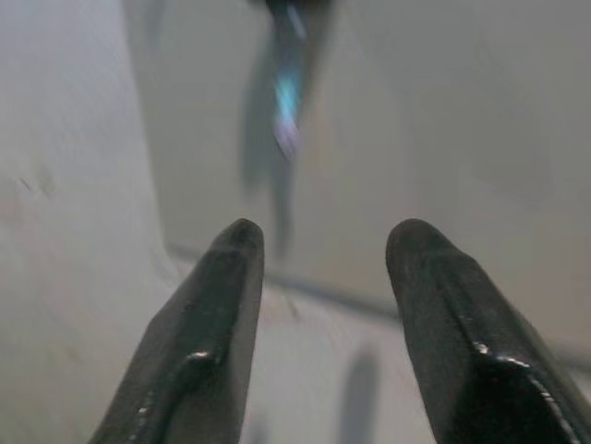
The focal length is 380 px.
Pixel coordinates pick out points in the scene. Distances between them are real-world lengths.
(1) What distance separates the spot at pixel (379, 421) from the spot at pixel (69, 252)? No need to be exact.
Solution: 0.25 meters.
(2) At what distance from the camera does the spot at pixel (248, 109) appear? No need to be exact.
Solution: 0.14 meters.
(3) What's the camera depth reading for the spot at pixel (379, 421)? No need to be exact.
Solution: 0.16 meters.
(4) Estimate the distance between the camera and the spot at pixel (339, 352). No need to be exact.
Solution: 0.16 meters.
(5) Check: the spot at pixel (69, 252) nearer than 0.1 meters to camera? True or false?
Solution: False.
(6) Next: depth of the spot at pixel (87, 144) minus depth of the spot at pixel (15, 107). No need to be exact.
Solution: -0.04 meters.
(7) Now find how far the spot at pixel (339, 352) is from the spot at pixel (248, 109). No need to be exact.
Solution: 0.11 meters.
